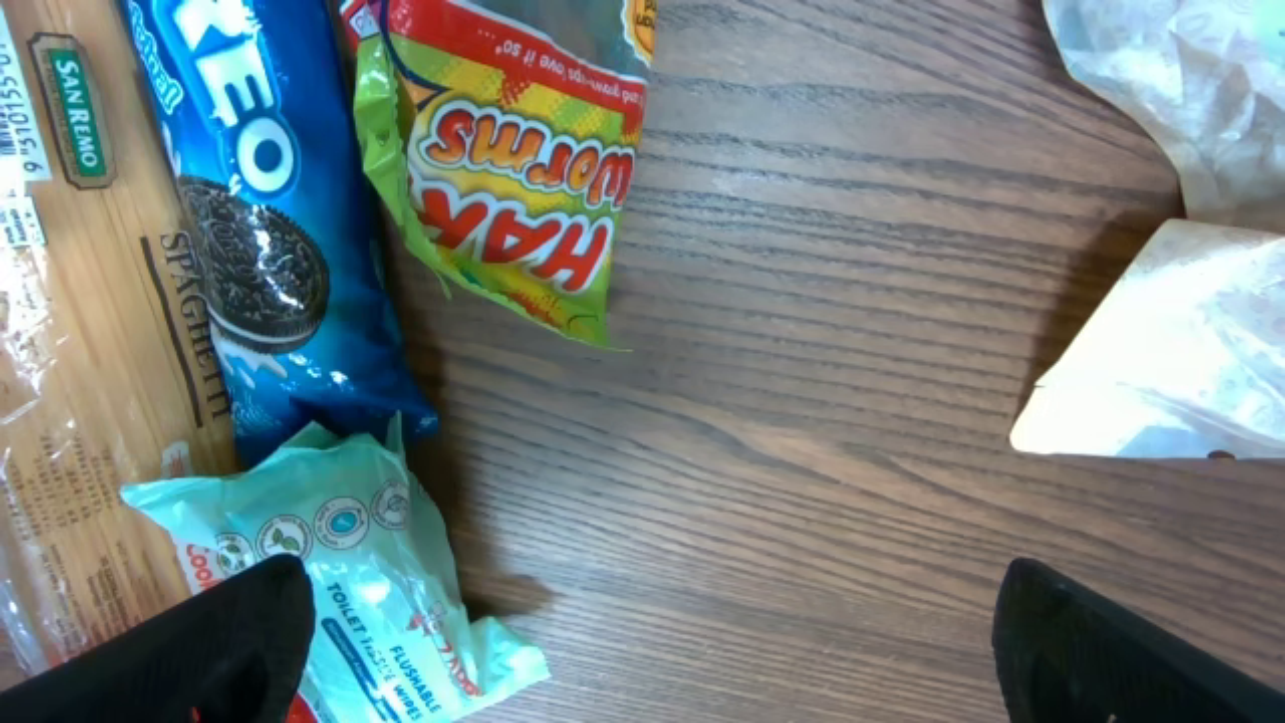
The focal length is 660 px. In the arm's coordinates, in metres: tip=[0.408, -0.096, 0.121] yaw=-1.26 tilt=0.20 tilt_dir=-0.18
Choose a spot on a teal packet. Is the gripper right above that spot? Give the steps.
Teal packet: at (332, 505)
Going straight down, the gripper lands at: (606, 358)
Offset right in the picture ≈ -0.077 m
Offset up in the picture ≈ -0.029 m
Picture right, in the arm's axes = (cos(yaw), sin(yaw)) = (cos(-1.26), sin(-1.26)) = (0.306, -0.952)
Picture up, in the arm's axes = (-sin(yaw), cos(yaw)) = (0.952, 0.306)
Move = offset right · picture right + offset up · picture up = -0.077 · (0.306, -0.952) + (-0.029) · (0.952, 0.306) = (-0.051, 0.064) m
Goal = tip + move = (0.408, -0.096) + (-0.051, 0.064) = (0.357, -0.032) m
Distance to move = √((-0.051)² + 0.064²) = 0.082 m
Lined up (within 0.02 m)? 0.082 ≥ 0.02, so no
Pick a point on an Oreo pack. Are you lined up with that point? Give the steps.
Oreo pack: at (237, 57)
Going straight down, the gripper lands at: (606, 358)
Offset right in the picture ≈ -0.088 m
Offset up in the picture ≈ 0.085 m
Picture right, in the arm's axes = (cos(yaw), sin(yaw)) = (cos(-1.26), sin(-1.26)) = (0.306, -0.952)
Picture up, in the arm's axes = (-sin(yaw), cos(yaw)) = (0.952, 0.306)
Move = offset right · picture right + offset up · picture up = -0.088 · (0.306, -0.952) + 0.085 · (0.952, 0.306) = (0.054, 0.110) m
Goal = tip + move = (0.408, -0.096) + (0.054, 0.110) = (0.462, 0.014) m
Distance to move = √(0.054² + 0.110²) = 0.123 m
Lined up (within 0.02 m)? 0.123 ≥ 0.02, so no
